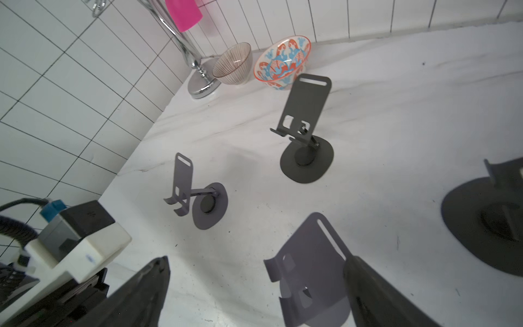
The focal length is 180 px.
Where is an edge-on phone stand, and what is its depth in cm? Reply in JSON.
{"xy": [211, 201], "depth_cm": 35.1}
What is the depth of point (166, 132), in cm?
58.0
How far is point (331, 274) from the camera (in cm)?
14.0
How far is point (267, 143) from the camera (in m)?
0.361
